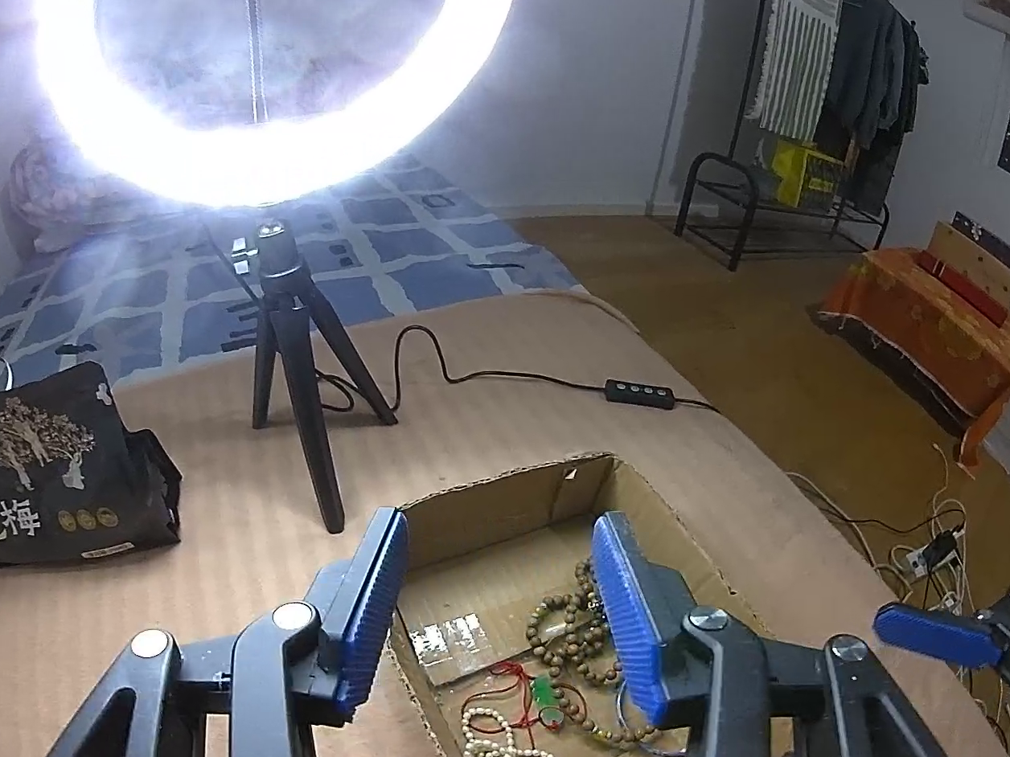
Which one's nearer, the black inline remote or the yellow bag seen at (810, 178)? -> The black inline remote
